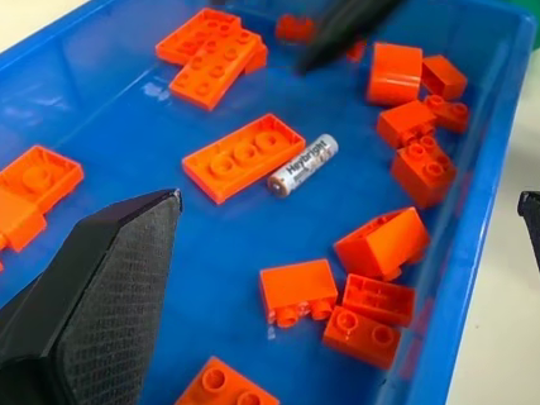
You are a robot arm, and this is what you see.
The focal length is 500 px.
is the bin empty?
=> no, there are things in it
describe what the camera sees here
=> A blue plastic bin with scattered orange toy bricks and a single battery lying among them, with dark gripper parts at the frame edges.
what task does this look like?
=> probably picking items out of a bin
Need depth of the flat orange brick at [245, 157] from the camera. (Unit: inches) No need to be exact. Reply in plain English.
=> That's 10 inches.
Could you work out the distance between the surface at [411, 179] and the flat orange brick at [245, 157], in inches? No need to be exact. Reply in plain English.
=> About 3 inches.
